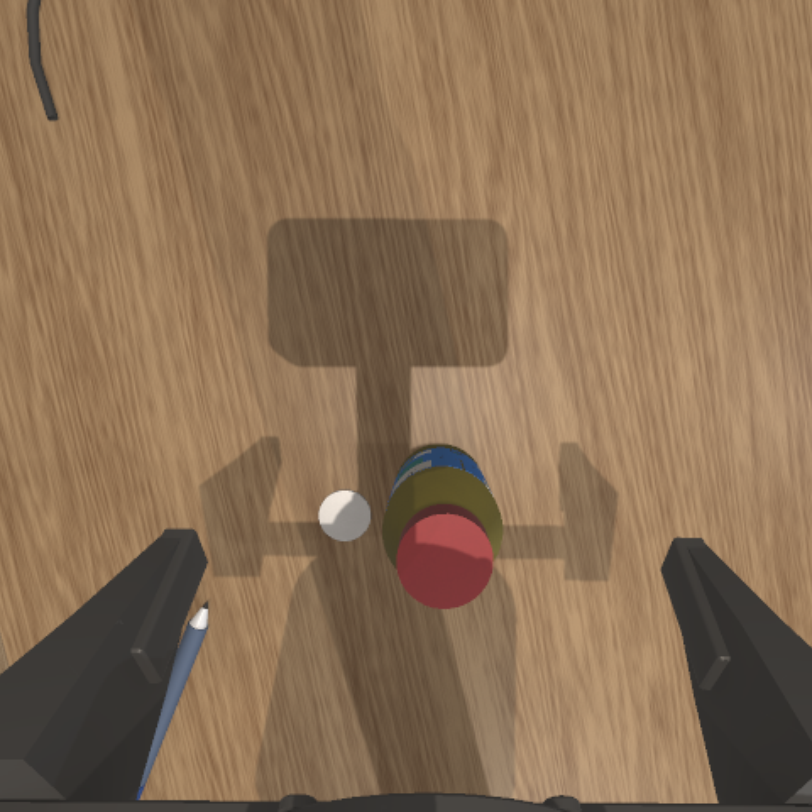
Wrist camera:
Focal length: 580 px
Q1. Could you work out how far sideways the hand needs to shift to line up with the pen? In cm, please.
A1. left: 13

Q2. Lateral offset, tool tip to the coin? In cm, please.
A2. left: 5

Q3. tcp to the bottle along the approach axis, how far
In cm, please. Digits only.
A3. 3

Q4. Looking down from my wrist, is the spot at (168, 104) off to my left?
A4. Yes

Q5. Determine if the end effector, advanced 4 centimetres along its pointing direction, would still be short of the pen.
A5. Yes

